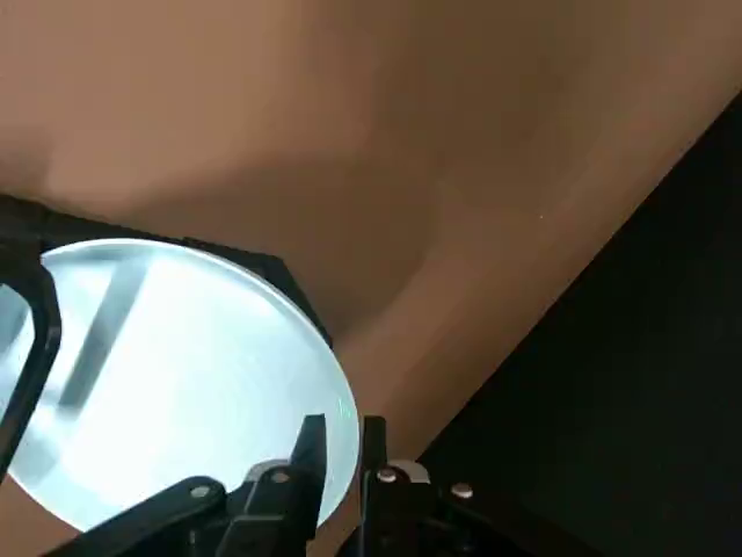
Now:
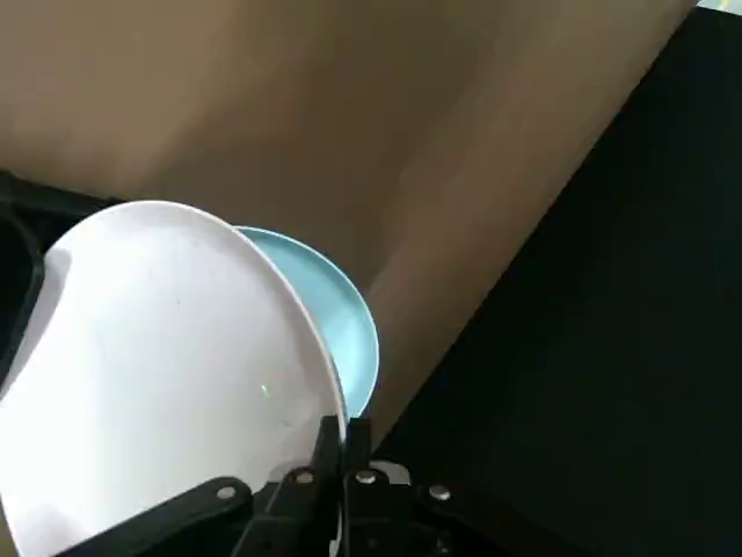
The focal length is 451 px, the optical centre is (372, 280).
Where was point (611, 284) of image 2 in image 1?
[700, 328]
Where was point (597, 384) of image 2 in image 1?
[672, 454]
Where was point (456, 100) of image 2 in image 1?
[507, 76]
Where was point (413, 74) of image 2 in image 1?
[445, 34]
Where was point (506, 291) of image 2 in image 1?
[559, 323]
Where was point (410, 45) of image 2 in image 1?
out of view
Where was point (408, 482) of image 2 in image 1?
on the gripper
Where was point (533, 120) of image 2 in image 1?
[613, 110]
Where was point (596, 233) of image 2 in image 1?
[684, 261]
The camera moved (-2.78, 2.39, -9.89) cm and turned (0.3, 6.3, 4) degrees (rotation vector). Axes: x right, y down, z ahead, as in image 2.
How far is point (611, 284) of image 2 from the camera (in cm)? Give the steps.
Match in image 1: (700, 328)
Lens distortion: small
Without the rotation = (700, 328) rotated by (-0.3, -6.3, -4) degrees = (632, 307)
Shift in y = 307 - 284 = 23 px
Pixels from centre = 307 - 280 = 27 px
Depth = (focal length * move down - pixels from centre * move ahead) / shift = (451 * 2.39 - 27 * (-9.89)) / 23 = (1077.89 - (-267.03)) / 23 = 1344.92 / 23 = 58.5 cm
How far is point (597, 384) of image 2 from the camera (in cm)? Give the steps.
Match in image 1: (672, 454)
Lens distortion: small
Without the rotation = (672, 454) rotated by (-0.3, -6.3, -4) degrees = (616, 427)
Shift in y = 427 - 384 = 43 px
Pixels from centre = 427 - 280 = 147 px
Depth = (focal length * move down - pixels from centre * move ahead) / shift = (451 * 2.39 - 147 * (-9.89)) / 43 = (1077.89 - (-1453.83)) / 43 = 2531.72 / 43 = 58.9 cm
